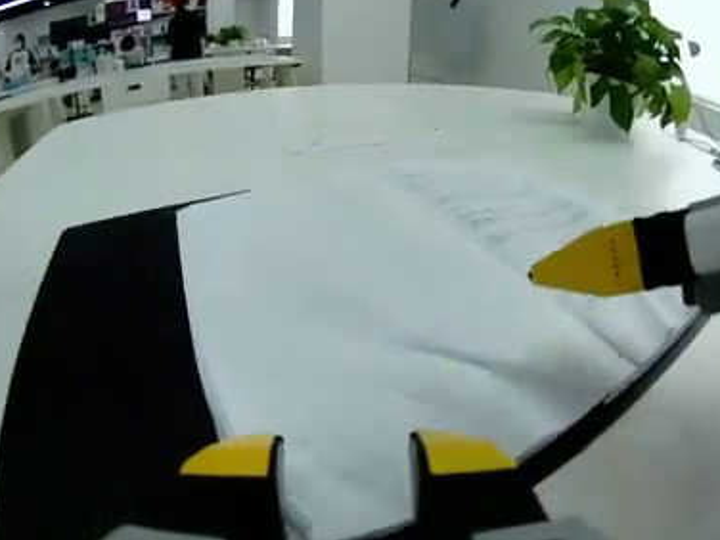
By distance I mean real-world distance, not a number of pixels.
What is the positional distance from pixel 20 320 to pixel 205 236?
0.150 m

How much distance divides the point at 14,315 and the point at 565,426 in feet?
1.041

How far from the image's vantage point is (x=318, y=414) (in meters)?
0.156

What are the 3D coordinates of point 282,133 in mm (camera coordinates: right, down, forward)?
(-111, -196, 549)

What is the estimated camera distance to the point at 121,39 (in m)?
3.255

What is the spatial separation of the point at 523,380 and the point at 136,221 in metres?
0.311

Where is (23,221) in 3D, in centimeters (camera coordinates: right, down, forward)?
(-34.2, -4.5, 30.3)

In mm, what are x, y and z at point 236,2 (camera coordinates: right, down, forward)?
(-1985, -4322, 5276)

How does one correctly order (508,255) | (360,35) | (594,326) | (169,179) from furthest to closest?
(360,35) → (169,179) → (508,255) → (594,326)

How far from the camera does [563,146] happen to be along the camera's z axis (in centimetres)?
57.7

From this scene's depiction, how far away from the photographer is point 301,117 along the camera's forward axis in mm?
635

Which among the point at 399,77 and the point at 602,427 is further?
the point at 399,77

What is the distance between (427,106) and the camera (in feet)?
2.579

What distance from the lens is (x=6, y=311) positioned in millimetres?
192

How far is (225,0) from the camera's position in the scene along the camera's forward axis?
519.3cm

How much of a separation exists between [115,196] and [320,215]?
225mm

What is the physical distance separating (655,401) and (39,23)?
7695 millimetres

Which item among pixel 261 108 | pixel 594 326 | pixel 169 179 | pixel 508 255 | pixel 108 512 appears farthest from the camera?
pixel 261 108

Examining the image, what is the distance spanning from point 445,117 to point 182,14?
163.90 inches

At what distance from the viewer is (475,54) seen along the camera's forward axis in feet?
9.552

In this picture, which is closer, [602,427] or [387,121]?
[602,427]

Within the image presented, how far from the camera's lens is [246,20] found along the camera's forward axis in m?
5.452

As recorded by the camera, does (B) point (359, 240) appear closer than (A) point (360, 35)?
Yes
